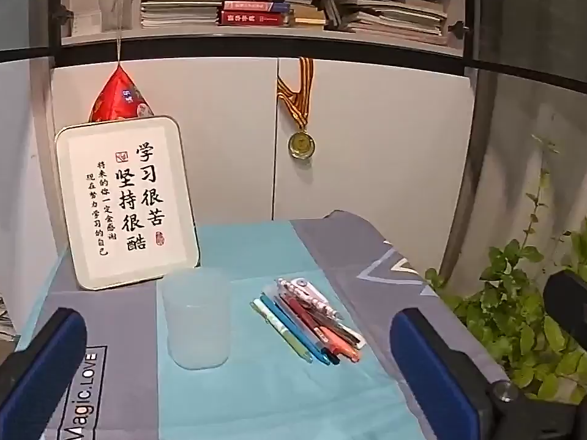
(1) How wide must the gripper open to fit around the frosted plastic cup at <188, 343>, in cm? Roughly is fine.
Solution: about 7 cm
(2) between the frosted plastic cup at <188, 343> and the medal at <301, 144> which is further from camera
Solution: the medal
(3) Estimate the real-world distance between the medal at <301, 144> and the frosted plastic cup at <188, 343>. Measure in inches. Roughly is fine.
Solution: about 22 in
